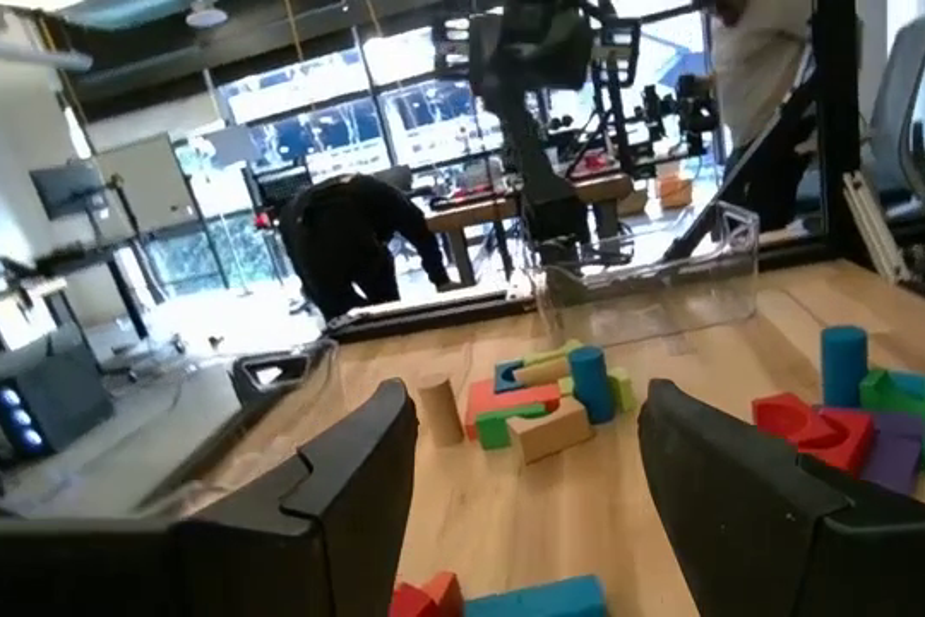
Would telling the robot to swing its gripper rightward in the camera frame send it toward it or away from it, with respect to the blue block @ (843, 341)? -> toward it
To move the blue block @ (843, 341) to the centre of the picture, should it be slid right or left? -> left
